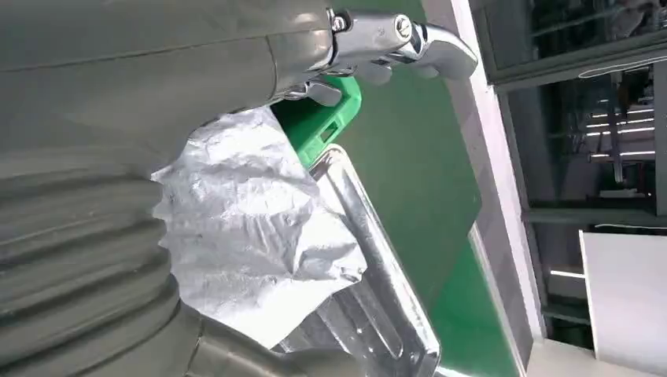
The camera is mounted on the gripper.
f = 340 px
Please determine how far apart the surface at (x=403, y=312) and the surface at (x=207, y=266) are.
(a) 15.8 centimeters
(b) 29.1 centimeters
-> (b) 29.1 centimeters
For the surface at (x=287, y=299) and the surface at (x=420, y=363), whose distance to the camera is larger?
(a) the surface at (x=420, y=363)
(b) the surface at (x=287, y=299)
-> (a) the surface at (x=420, y=363)
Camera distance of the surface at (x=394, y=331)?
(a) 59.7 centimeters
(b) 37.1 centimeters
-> (b) 37.1 centimeters
